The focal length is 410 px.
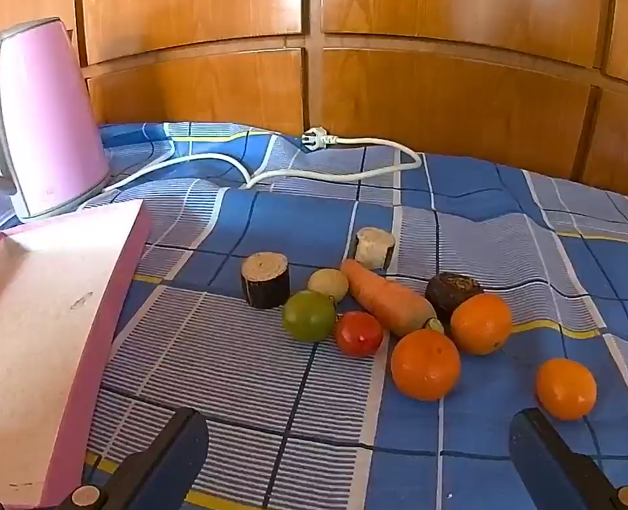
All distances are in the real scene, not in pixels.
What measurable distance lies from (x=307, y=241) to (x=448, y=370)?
0.189m

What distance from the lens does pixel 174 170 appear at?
49.4 cm

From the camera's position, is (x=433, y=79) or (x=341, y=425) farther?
(x=433, y=79)

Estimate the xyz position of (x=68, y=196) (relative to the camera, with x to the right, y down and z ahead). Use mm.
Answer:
(-298, -77, 426)

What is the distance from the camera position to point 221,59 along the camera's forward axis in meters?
0.518

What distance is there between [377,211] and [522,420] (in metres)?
0.299

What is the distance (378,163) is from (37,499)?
46.1 cm

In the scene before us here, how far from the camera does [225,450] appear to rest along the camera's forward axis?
0.187m

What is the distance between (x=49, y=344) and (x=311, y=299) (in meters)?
0.198

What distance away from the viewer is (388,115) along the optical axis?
519 mm

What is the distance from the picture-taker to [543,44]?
16.33 inches

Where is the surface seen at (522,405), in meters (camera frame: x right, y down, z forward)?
(0.120, 0.086, 0.202)

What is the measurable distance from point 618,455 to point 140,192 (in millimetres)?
490

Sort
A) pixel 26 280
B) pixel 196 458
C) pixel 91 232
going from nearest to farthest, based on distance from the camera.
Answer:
pixel 196 458 → pixel 26 280 → pixel 91 232

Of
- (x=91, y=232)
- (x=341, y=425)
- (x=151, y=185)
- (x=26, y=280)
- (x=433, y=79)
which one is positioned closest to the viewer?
(x=341, y=425)

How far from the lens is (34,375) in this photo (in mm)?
222

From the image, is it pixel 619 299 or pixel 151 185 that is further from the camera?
pixel 151 185

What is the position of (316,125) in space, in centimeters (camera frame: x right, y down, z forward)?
(0.1, -18.1, 54.9)

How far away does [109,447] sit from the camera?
0.604 feet

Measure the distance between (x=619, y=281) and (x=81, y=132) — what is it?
0.606 meters

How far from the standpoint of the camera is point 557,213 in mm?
403

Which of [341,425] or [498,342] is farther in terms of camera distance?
[498,342]

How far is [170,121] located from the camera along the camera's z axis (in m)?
0.580
